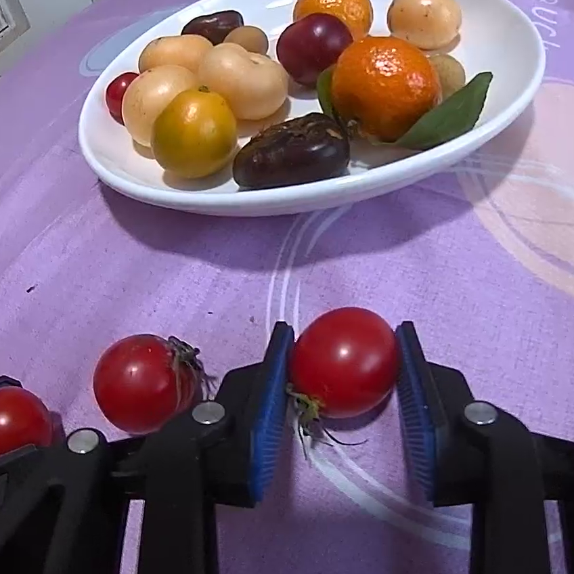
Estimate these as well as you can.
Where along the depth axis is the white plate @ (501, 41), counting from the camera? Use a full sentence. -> The distance from the camera to the white plate @ (501, 41) comes out to 20.4 cm.
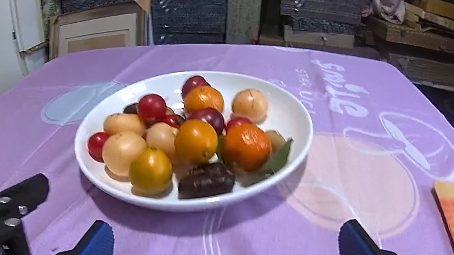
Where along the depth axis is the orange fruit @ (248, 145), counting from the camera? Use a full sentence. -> The distance from the camera to the orange fruit @ (248, 145) comes out to 23.5 cm.
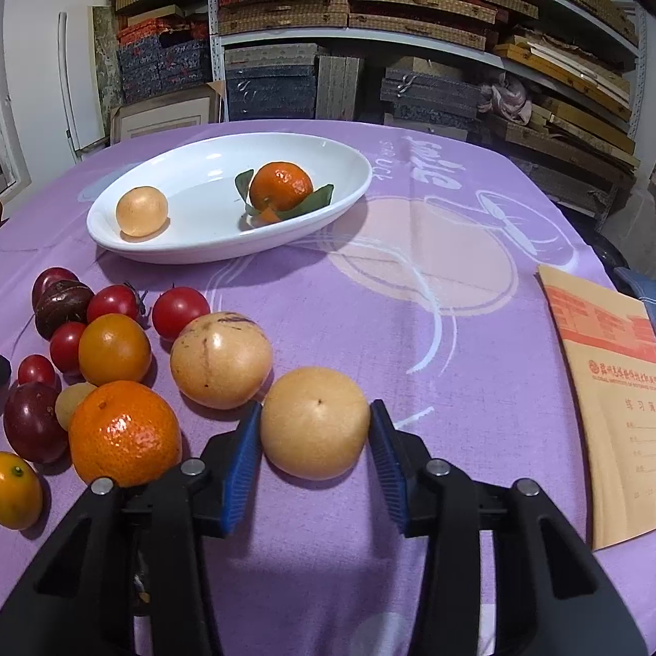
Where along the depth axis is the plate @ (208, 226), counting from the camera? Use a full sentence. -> The distance from the camera to the plate @ (208, 226) comes out to 22.5 cm.
